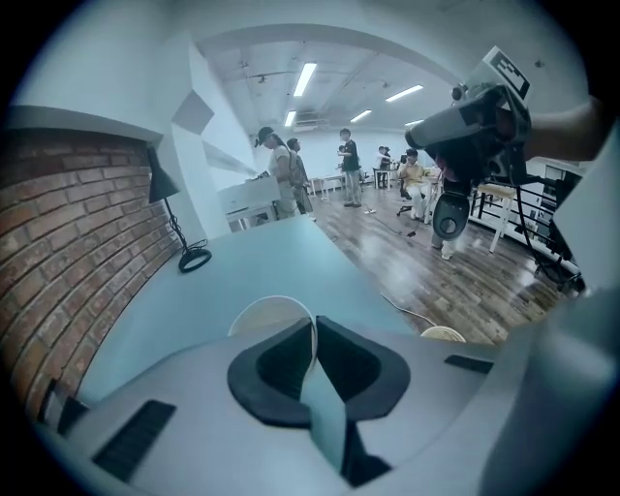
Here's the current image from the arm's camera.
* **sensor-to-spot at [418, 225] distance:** 213cm
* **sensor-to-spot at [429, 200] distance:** 196cm
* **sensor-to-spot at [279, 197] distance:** 148cm
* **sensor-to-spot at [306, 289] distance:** 31cm
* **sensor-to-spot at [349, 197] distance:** 369cm
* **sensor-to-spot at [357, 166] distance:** 308cm
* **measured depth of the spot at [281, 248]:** 50cm
